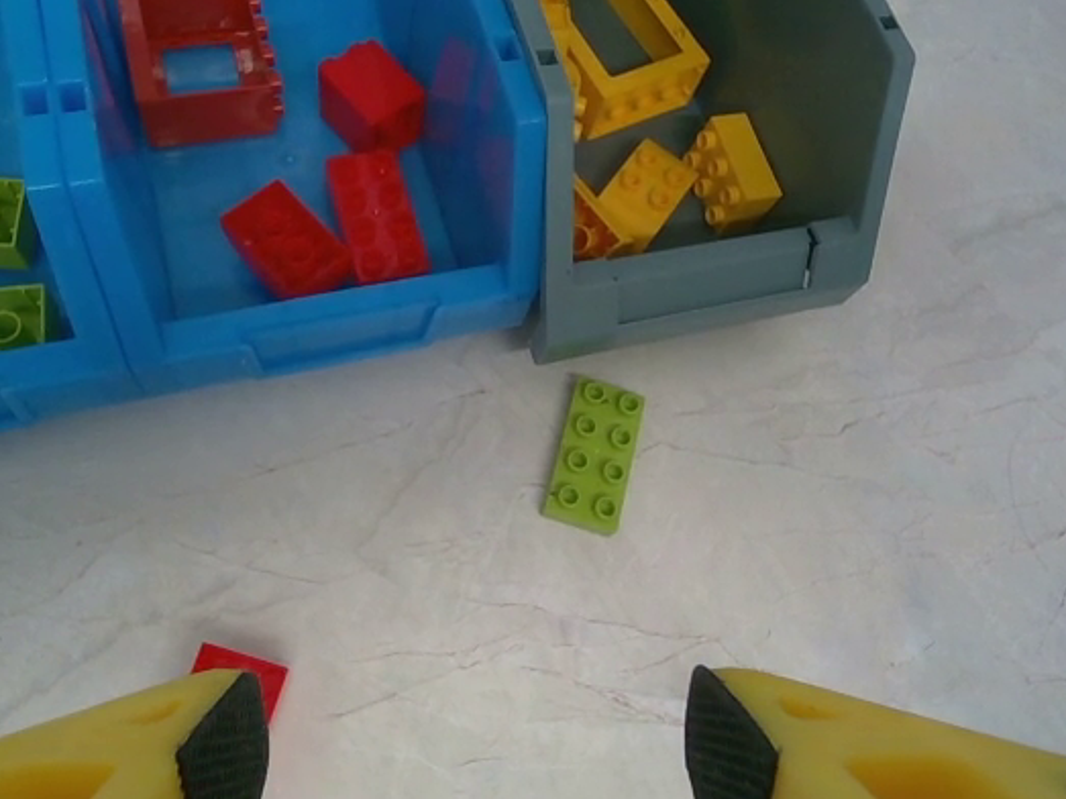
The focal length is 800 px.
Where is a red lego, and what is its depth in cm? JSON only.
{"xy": [210, 11], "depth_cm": 37.2}
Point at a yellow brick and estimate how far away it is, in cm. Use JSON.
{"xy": [736, 184], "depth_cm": 37.3}
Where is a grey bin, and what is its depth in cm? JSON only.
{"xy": [787, 9], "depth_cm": 34.7}
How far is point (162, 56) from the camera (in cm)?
37.5
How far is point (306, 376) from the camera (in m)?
0.34
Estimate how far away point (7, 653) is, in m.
0.29
